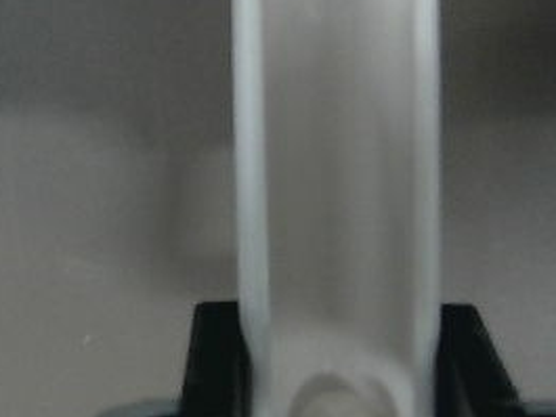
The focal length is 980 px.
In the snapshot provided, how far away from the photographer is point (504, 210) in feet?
0.763

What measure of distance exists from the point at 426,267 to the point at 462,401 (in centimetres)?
2.9

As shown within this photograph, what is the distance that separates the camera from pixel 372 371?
0.163 m

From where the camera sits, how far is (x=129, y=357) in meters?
0.246

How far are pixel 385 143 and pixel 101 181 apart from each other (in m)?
0.091

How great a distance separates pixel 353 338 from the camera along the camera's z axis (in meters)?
0.163

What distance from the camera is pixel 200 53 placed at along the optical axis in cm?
21.6

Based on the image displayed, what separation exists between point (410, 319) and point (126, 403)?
11.5 cm

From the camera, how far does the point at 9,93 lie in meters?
0.218

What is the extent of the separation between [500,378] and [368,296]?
1.37 inches

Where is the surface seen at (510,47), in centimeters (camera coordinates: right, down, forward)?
(5.2, -3.6, 21.7)

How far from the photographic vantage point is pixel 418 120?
0.505 ft

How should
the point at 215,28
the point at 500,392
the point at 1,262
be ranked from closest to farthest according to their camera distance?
the point at 500,392
the point at 215,28
the point at 1,262

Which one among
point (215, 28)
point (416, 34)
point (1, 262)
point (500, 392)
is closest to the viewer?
point (500, 392)

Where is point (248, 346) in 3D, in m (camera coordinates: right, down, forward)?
(-0.005, 0.021, 0.154)

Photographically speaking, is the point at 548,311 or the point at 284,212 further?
the point at 548,311

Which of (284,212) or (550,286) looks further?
(550,286)

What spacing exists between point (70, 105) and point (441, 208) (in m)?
0.089

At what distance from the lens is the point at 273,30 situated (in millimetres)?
154

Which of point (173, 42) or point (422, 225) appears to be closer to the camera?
point (422, 225)

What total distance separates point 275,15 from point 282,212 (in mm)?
31

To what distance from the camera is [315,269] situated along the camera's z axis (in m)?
0.161

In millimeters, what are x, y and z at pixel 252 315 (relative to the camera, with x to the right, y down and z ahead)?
(-4, 16, 153)
